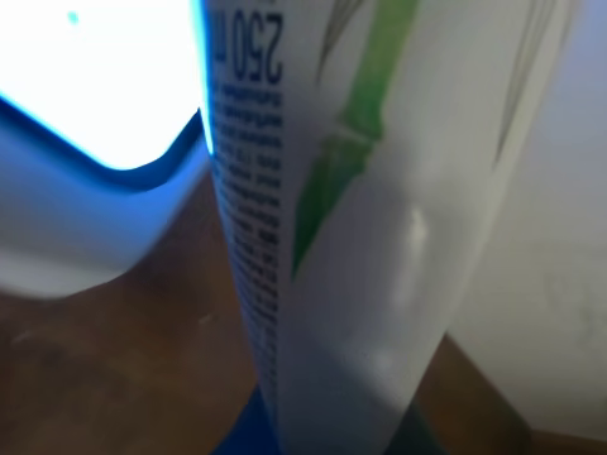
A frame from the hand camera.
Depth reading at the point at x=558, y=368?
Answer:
41.9cm
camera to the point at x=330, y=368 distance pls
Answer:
6.4cm
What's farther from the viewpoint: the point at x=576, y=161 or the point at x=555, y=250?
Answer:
the point at x=555, y=250
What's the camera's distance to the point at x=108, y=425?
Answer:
16.1cm
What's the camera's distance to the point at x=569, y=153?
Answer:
19.6cm
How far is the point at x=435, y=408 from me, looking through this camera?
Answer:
40.3cm
